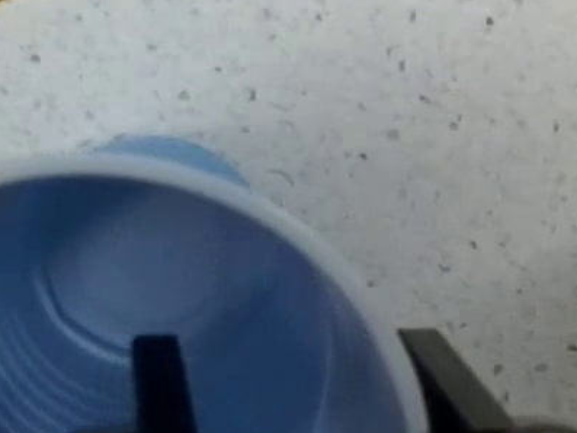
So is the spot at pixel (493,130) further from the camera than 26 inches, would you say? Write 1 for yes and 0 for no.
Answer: 0
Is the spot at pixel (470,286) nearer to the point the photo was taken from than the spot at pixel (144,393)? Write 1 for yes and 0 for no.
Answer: 0
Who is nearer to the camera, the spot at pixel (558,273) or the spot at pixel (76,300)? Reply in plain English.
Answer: I'd say the spot at pixel (76,300).
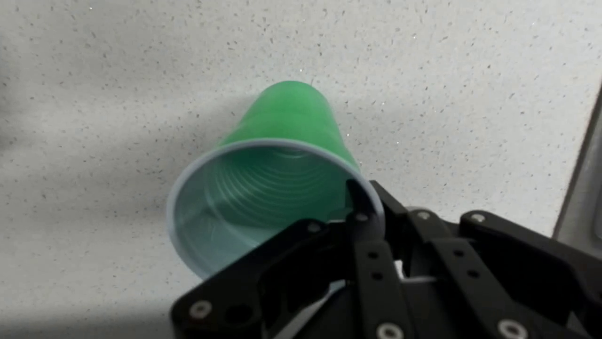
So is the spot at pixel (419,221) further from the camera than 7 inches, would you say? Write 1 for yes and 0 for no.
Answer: 0
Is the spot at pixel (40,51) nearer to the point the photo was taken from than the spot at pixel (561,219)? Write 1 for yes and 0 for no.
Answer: 1
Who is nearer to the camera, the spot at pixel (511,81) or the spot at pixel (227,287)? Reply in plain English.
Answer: I'd say the spot at pixel (227,287).
